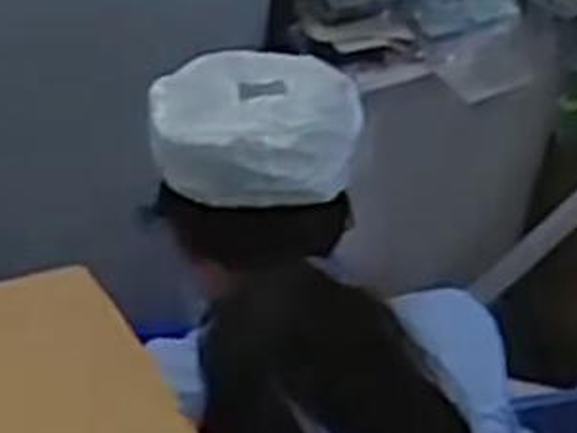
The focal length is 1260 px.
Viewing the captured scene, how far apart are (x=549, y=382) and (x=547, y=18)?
439 mm

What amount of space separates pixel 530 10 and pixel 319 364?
626 mm

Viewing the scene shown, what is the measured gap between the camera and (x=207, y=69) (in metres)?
1.06

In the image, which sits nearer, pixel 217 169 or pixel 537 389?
pixel 217 169

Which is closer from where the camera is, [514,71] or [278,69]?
[278,69]

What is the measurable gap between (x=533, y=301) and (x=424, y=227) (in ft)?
0.69

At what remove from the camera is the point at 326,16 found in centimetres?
131.1

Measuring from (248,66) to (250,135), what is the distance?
3.87 inches

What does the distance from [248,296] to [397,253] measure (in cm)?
47.7

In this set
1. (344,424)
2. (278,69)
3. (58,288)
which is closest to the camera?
(58,288)

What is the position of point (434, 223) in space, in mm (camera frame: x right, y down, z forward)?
(168, 8, 1478)

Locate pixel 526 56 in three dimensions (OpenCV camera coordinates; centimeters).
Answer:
(26.3, -17.7, 143.8)

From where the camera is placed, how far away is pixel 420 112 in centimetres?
138.6

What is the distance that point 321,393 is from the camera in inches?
37.96

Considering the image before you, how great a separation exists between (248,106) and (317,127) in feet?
0.22

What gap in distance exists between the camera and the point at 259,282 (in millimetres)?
1031

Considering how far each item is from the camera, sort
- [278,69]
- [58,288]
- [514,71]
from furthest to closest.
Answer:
[514,71], [278,69], [58,288]

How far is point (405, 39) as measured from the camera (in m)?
1.36

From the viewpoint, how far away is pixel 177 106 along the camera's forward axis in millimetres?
1027

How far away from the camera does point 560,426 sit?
1528mm

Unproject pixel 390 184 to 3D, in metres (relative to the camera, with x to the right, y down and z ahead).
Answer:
(0.111, -0.034, 1.402)

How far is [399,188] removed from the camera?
4.631 feet
